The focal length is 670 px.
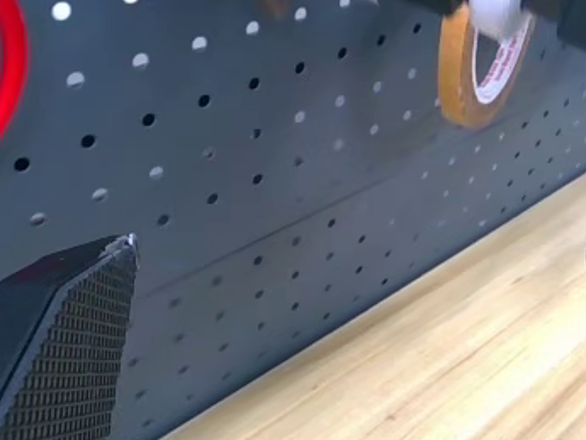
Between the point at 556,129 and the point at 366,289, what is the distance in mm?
184

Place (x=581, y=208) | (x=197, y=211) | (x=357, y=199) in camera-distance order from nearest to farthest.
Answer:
(x=197, y=211) → (x=357, y=199) → (x=581, y=208)

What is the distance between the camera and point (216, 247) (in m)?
0.30

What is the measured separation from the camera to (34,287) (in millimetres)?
81

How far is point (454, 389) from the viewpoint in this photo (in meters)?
0.37

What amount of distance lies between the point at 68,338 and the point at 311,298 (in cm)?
29.8

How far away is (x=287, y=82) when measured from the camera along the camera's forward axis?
10.53 inches

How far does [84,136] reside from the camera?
22.3 centimetres

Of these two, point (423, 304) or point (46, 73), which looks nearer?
point (46, 73)

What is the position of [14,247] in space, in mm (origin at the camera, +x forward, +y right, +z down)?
(231, -95, 9)

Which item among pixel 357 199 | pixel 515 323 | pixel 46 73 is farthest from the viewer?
pixel 515 323

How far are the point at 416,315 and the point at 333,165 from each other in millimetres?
140

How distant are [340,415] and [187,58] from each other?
0.21 m

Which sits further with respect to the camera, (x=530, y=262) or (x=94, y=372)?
(x=530, y=262)

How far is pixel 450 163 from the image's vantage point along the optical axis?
1.284 ft

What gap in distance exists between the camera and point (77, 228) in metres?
0.24

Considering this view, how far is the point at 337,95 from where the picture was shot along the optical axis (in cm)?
29.2

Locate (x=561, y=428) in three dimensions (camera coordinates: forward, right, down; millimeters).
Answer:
(355, 143, 111)

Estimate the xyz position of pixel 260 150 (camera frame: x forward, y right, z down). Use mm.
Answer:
(280, -13, -29)

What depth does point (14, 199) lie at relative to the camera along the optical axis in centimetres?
22.1

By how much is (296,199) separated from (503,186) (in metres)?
0.20

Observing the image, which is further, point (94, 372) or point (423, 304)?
point (423, 304)

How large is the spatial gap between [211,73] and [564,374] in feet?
0.89
